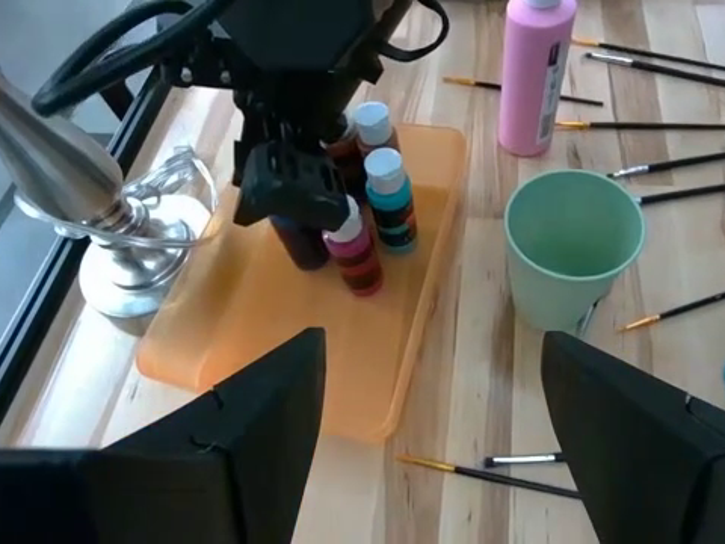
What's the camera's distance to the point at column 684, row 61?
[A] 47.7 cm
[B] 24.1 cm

[A] 47.7 cm

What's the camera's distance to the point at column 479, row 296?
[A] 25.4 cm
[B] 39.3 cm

[B] 39.3 cm

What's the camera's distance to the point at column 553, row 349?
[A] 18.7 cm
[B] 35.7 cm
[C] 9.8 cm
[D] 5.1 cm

[C] 9.8 cm

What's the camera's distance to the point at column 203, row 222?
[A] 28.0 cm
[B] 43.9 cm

[B] 43.9 cm

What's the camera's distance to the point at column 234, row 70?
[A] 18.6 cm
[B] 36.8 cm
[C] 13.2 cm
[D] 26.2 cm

[D] 26.2 cm

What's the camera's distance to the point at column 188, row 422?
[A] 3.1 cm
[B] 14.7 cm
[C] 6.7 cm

[C] 6.7 cm

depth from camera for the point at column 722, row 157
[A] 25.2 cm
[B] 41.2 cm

[B] 41.2 cm

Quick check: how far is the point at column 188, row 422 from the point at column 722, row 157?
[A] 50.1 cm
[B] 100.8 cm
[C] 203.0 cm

[A] 50.1 cm

